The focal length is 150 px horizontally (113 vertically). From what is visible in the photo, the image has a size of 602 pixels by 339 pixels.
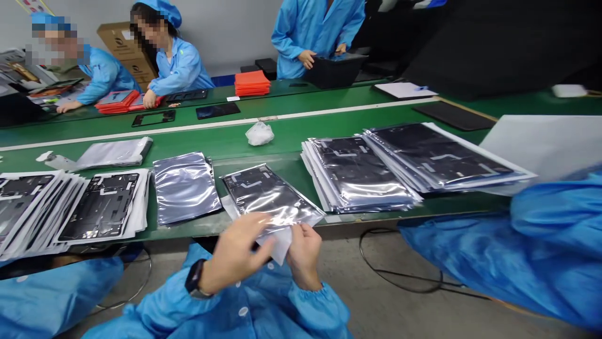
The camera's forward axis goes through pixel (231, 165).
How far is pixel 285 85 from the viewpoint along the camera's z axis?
3.431 ft

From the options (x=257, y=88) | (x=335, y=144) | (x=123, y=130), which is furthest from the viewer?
(x=257, y=88)

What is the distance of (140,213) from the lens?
1.509 feet

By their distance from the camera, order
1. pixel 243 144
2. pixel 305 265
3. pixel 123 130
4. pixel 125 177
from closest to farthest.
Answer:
pixel 305 265, pixel 125 177, pixel 243 144, pixel 123 130

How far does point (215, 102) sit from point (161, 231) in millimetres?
988

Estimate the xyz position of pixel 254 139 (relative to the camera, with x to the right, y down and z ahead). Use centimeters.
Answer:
(9.5, -14.2, 60.7)

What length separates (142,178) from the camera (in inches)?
21.12

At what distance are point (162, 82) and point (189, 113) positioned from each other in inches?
11.41

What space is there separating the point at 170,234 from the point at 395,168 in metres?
0.704

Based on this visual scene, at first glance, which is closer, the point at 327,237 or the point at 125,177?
the point at 125,177

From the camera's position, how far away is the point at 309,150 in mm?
484

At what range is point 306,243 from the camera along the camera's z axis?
0.990ft

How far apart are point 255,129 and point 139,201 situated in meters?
0.525

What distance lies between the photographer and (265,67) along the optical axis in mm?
2294

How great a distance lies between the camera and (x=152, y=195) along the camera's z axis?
1.698ft

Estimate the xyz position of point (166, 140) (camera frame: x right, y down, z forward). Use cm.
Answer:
(-32.4, -16.9, 74.6)

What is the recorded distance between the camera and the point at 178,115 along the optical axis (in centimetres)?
93.0

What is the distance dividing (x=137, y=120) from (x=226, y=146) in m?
0.660

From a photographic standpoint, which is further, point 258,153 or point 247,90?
point 247,90

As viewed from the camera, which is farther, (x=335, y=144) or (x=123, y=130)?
(x=123, y=130)

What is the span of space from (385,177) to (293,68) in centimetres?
118.5

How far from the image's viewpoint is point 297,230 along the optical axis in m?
0.323

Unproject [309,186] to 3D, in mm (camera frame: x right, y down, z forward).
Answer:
(259, 89, 492)
